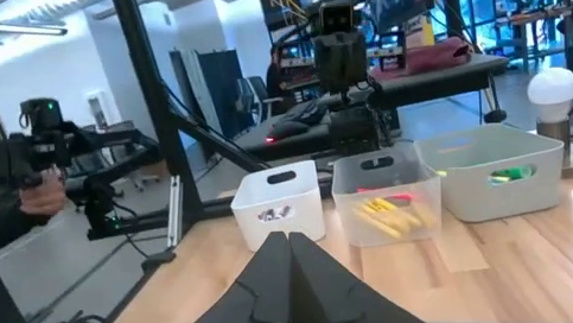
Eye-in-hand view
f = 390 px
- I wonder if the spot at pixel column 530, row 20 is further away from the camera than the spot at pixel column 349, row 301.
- yes
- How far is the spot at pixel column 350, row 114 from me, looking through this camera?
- Looks like 0.71 meters.
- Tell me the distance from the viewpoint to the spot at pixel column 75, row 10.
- Close to 4.65 meters.
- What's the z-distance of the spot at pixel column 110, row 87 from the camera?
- 4.99 meters from the camera.
